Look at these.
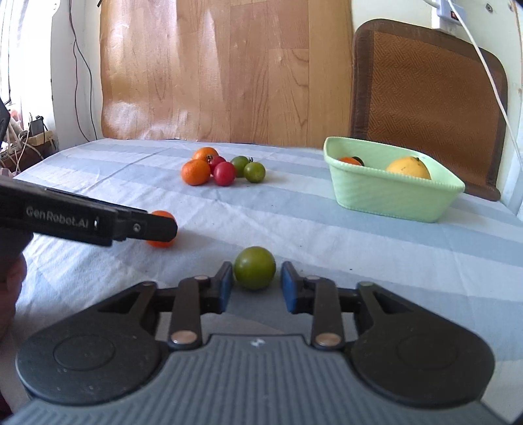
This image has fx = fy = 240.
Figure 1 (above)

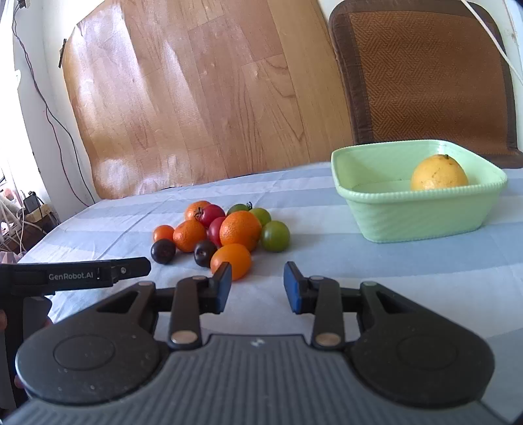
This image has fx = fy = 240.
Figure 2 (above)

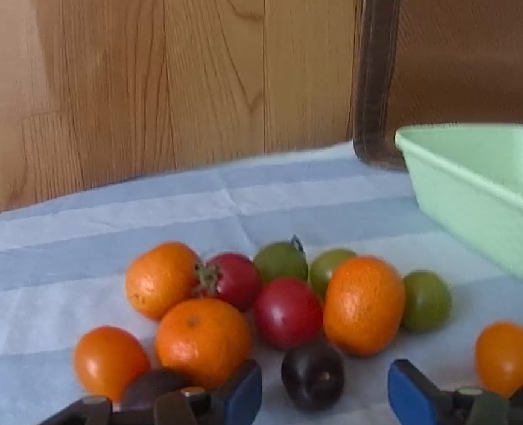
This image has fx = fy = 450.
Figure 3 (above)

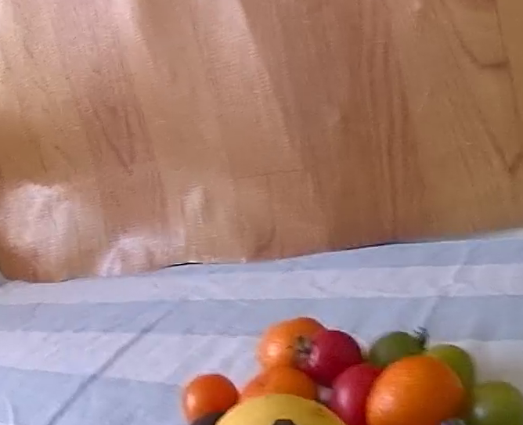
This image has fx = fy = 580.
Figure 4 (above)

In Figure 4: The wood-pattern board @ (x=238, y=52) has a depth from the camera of 519 millimetres.
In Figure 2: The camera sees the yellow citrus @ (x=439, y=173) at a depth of 168 millimetres.
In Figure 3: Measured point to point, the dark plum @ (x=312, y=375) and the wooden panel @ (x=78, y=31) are 345 millimetres apart.
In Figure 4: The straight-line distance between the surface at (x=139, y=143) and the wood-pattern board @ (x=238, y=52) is 152 millimetres.
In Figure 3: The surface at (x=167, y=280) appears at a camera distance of 195 millimetres.
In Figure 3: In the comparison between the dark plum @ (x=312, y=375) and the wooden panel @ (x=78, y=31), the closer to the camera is the dark plum.
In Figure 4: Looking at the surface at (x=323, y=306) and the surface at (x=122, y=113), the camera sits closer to the surface at (x=323, y=306).
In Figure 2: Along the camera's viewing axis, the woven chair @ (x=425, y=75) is 297 millimetres out.
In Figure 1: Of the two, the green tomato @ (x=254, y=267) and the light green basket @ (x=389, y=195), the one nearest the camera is the green tomato.
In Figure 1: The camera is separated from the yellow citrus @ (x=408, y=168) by 231 millimetres.
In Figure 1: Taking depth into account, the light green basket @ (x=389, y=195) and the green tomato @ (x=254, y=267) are 171 millimetres apart.
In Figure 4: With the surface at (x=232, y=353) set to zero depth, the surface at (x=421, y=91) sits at 96 millimetres.
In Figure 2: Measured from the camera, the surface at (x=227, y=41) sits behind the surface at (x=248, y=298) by 212 millimetres.
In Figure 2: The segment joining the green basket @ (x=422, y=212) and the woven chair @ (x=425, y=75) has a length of 318 millimetres.
